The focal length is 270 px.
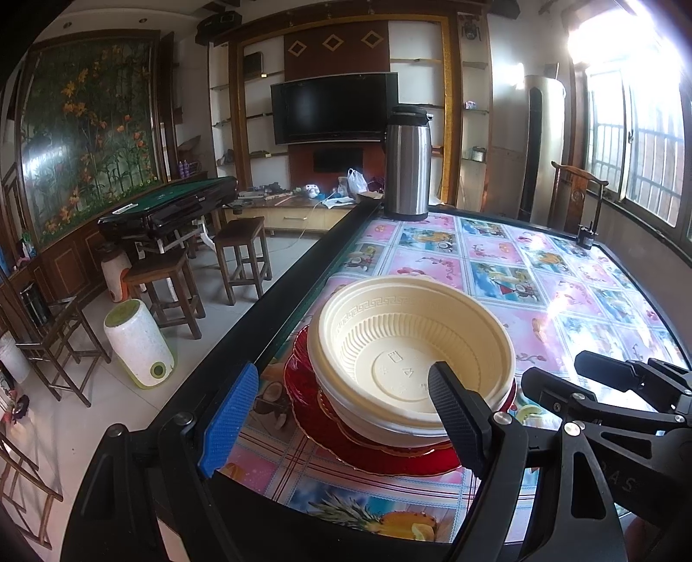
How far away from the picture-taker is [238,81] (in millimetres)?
2024

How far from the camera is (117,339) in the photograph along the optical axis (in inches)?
35.14

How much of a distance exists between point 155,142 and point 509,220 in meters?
3.45

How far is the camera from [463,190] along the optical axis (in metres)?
2.15

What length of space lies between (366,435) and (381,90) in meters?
2.50

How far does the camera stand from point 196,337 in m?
1.36

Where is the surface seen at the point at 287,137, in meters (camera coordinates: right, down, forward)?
(-0.550, -1.541, 2.283)

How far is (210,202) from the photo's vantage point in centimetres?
160.3

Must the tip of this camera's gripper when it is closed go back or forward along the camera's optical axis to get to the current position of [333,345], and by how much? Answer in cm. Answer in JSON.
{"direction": "forward", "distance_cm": 3.3}

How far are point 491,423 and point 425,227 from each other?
24.29 inches

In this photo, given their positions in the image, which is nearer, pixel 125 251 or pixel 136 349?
pixel 136 349

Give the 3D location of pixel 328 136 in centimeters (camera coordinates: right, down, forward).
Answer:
(-14.4, -146.9, 219.8)

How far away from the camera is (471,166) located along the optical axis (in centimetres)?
199.3

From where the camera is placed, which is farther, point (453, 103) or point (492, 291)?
point (453, 103)

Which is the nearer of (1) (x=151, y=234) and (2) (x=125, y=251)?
(1) (x=151, y=234)

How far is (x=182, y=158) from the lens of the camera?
8.478 feet

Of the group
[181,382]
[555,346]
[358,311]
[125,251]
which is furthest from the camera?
[125,251]

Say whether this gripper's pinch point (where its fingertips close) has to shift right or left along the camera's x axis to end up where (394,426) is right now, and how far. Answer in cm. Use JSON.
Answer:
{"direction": "right", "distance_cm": 2.6}

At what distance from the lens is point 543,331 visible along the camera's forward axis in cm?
29.7

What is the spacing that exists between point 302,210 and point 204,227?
899mm

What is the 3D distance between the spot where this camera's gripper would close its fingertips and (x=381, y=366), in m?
0.08

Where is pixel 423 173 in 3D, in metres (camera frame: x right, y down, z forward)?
(0.207, -0.311, 0.621)

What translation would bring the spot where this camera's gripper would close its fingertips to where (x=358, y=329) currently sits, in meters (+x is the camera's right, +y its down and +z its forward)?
(0.013, -0.005, 0.088)

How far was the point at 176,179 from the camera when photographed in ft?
8.52

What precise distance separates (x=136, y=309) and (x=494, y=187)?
274.1 centimetres

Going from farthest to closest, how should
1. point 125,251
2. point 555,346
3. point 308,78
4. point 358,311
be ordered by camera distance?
point 308,78, point 125,251, point 555,346, point 358,311

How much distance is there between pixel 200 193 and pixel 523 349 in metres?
1.82
